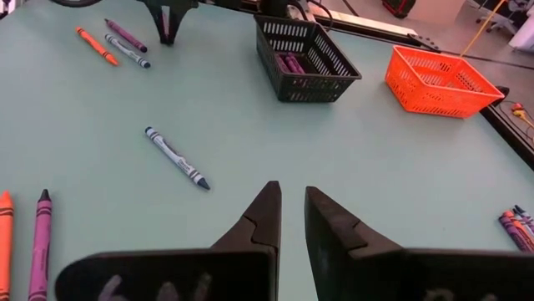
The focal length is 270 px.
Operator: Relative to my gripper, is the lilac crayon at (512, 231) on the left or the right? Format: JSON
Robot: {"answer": "right"}
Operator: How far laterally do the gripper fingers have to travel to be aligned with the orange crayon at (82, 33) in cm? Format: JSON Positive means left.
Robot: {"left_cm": 25.0}
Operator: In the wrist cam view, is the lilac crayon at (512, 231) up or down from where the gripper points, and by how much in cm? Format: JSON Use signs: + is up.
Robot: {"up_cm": -12.8}
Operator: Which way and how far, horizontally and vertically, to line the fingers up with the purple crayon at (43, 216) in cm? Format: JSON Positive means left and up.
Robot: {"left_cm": 16.9, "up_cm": -5.2}
